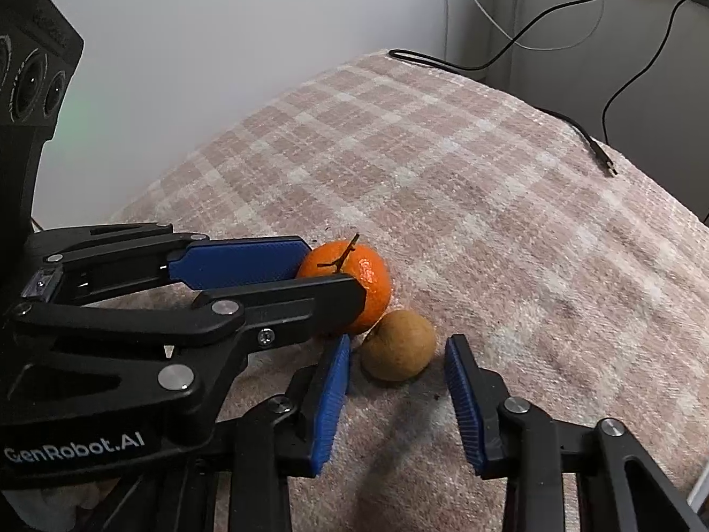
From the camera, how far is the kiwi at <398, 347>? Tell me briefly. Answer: It's about 11 cm away.
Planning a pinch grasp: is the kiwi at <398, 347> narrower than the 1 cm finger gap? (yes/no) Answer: no
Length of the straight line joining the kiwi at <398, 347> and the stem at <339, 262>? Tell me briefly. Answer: It comes to 4 cm.
